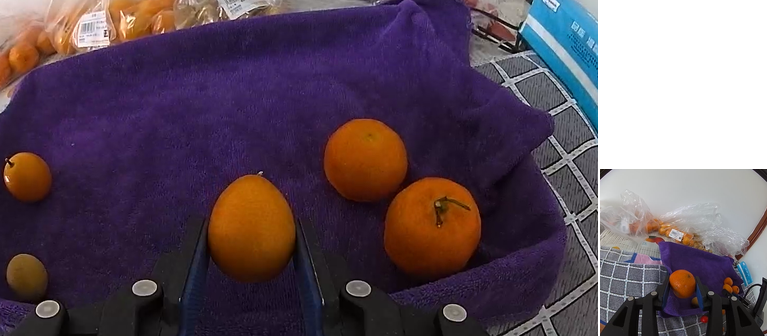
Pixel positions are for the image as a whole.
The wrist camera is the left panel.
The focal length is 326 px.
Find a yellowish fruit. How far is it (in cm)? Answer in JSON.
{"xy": [26, 276], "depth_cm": 12.0}
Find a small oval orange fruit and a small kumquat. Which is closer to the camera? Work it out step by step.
Small oval orange fruit: pixel (252, 228), depth ≈ 10.3 cm
Small kumquat: pixel (27, 176), depth ≈ 16.1 cm
Comparison: 10.3 < 16.1
Closer: small oval orange fruit
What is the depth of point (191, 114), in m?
0.21
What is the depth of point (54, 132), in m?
0.22
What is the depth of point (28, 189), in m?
0.16
